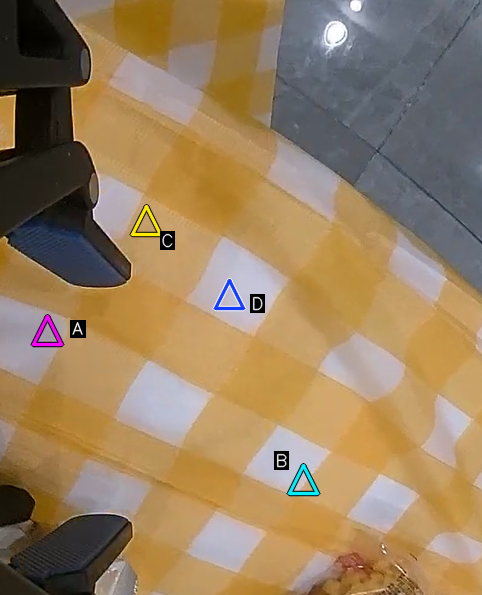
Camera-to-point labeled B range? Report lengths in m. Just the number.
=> 0.238
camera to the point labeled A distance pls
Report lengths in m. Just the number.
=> 0.192
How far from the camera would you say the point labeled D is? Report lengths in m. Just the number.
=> 0.205
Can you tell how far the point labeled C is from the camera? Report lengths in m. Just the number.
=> 0.190
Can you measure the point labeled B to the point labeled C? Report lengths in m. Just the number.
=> 0.129
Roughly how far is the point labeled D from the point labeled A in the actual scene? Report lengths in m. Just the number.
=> 0.066
